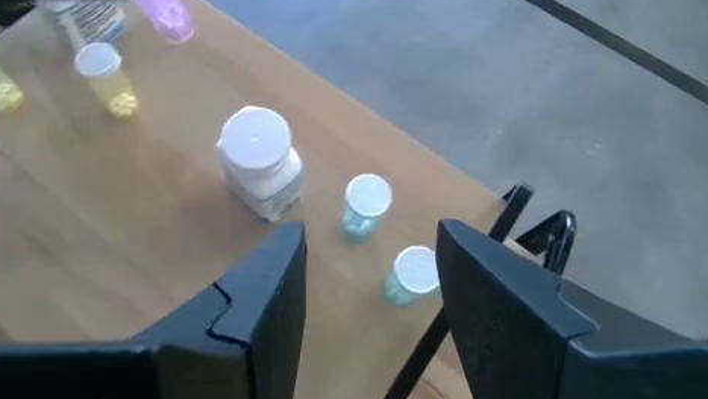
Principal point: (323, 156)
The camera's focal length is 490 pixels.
Estimate the white-capped bottle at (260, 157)'s position minus the fingertip point, component-wise along the camera axes x right, y down, z forward, in inches.

(-2.0, -0.7, 6.4)

